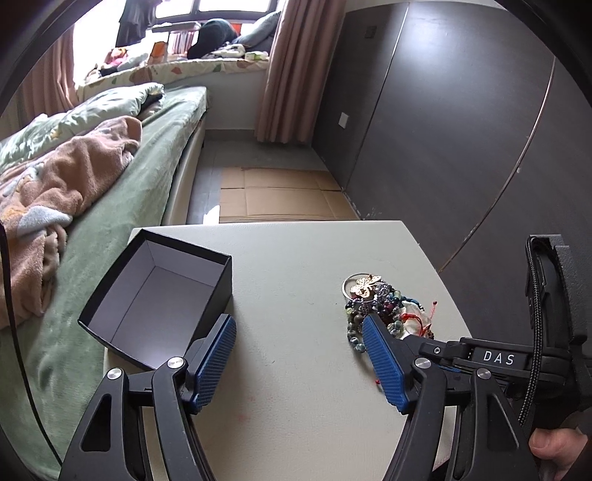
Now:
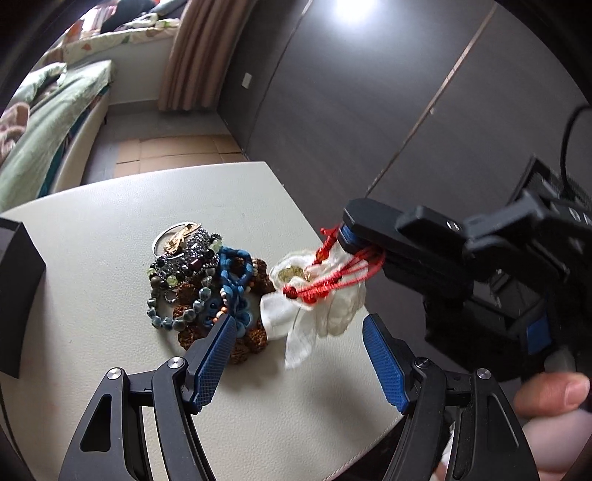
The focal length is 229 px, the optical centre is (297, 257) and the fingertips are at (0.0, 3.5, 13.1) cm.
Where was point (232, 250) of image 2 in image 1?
[407, 298]
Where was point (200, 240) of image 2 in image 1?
[386, 290]
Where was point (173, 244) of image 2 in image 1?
[363, 290]
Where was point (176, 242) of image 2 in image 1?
[365, 289]
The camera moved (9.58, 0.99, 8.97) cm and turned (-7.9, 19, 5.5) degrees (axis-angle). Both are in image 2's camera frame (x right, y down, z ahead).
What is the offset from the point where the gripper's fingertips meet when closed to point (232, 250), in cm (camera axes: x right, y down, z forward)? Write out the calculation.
Same point in image 1: (407, 298)
Lens distortion: too large to triangulate
Estimated depth ~ 17.8 cm
Right of the camera ~ -5.3 cm
Down from the camera ~ -0.5 cm
From the fingertips = (right, down, depth) - fingertips = (-5.3, -0.5, 17.8) - (0.0, 3.5, 13.1) = (-5.3, -4.0, 4.7) cm
Between the fingers? no
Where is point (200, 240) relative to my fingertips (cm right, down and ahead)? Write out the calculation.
Same point in image 1: (386, 290)
Lens distortion: too large to triangulate
Estimated depth ~ 17.4 cm
Right of the camera ~ -8.0 cm
Down from the camera ~ -1.4 cm
From the fingertips = (right, down, depth) - fingertips = (-8.0, -1.4, 17.4) - (0.0, 3.5, 13.1) = (-8.0, -4.9, 4.3) cm
Between the fingers? no
